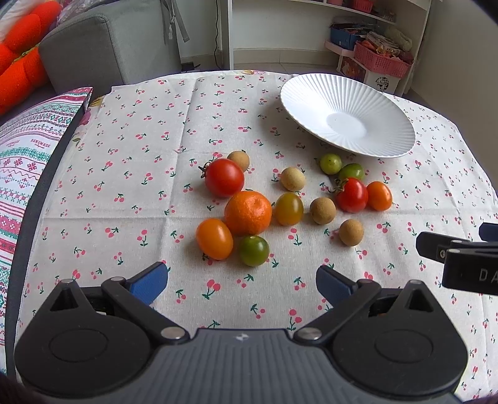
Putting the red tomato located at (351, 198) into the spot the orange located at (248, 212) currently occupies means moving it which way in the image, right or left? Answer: Left
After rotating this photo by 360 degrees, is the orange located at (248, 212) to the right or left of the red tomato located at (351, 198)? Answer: Left
